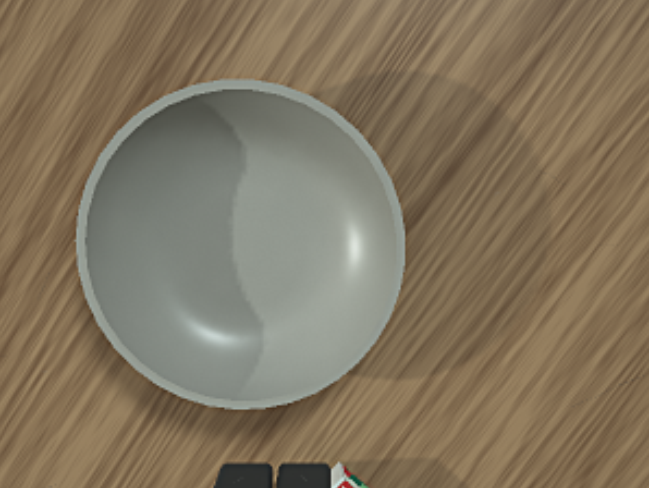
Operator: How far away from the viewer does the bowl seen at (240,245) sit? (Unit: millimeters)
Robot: About 257 mm
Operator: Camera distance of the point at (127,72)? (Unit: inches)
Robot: About 10.1 in
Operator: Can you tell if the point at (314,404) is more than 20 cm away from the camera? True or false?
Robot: True
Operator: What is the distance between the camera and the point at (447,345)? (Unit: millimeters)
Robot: About 268 mm
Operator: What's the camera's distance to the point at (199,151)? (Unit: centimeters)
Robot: About 25.1 cm
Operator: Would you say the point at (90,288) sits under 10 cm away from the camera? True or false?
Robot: False
